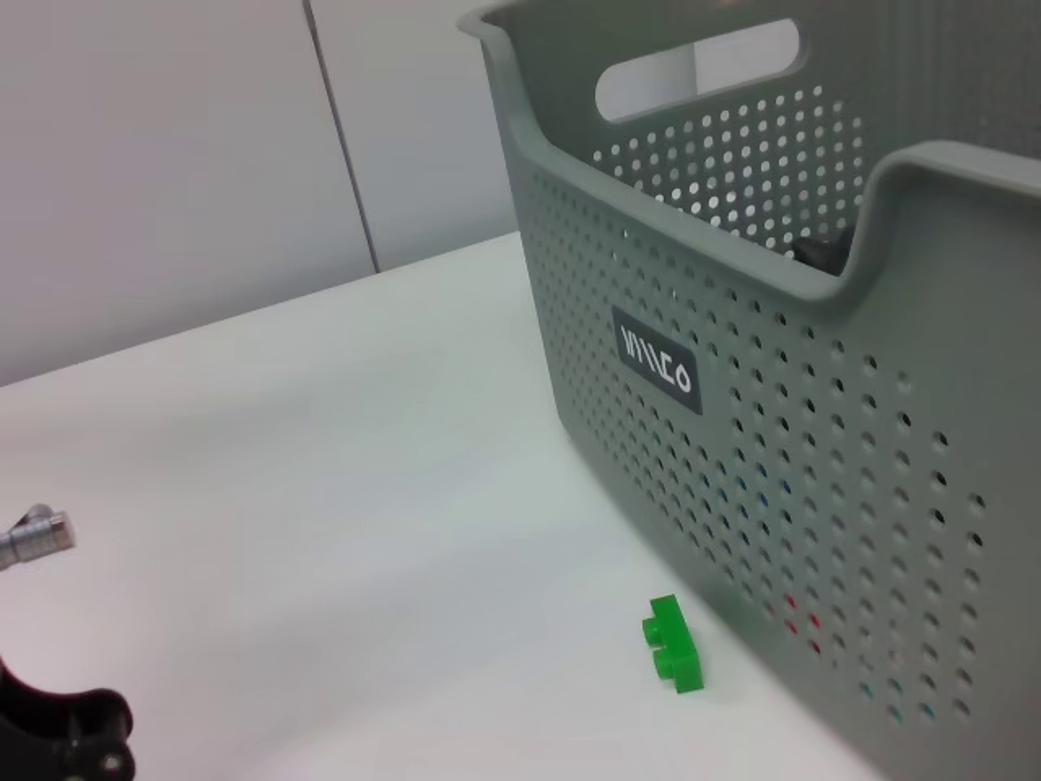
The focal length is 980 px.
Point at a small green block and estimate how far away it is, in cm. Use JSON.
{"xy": [667, 633], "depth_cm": 33.4}
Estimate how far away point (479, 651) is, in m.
0.362
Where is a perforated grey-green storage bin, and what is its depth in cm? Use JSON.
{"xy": [818, 438], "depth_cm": 24.3}
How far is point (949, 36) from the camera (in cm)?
47.5
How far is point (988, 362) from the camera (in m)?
0.184
